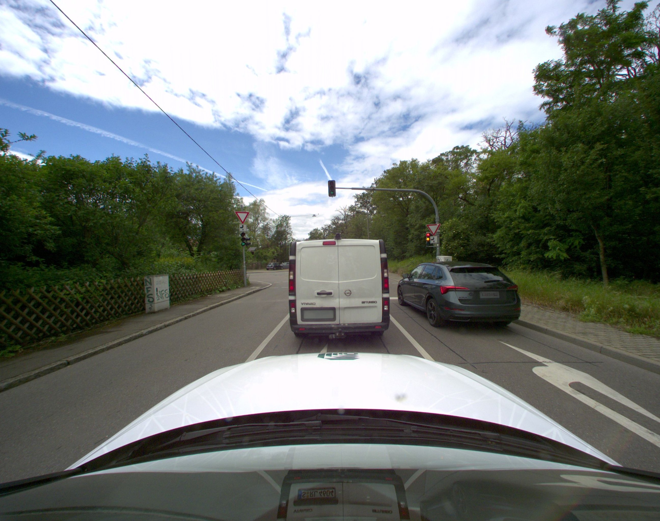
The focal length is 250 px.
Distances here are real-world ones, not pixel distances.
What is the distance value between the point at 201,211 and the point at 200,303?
26.8 feet

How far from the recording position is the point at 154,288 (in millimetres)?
7428

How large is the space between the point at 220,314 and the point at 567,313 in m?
9.25

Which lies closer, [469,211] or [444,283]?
[444,283]

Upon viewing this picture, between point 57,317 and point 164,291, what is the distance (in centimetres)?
241

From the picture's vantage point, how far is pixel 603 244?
10392 millimetres

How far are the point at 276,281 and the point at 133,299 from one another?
12234mm

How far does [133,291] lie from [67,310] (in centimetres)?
173

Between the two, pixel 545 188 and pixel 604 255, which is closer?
pixel 604 255

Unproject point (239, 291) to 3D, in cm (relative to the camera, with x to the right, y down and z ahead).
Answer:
(-479, 161, 1250)

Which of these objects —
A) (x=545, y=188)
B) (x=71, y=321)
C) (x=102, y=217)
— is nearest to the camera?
(x=71, y=321)

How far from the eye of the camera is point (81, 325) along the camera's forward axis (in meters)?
5.87

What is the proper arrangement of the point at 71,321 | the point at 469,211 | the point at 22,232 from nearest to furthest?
the point at 22,232, the point at 71,321, the point at 469,211

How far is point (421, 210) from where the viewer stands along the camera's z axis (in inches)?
909

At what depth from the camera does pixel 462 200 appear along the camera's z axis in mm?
20200

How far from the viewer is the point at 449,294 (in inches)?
201

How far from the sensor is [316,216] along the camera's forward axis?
3152cm

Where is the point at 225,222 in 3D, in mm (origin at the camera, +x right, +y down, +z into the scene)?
(-7626, -2497, 17345)

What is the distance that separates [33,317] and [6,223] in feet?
5.76

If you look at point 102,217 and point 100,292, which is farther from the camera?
point 102,217

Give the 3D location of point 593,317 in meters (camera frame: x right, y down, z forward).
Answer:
(5.57, 1.25, 5.32)

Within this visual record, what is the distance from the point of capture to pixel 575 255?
1079 cm

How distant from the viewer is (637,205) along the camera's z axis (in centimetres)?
891
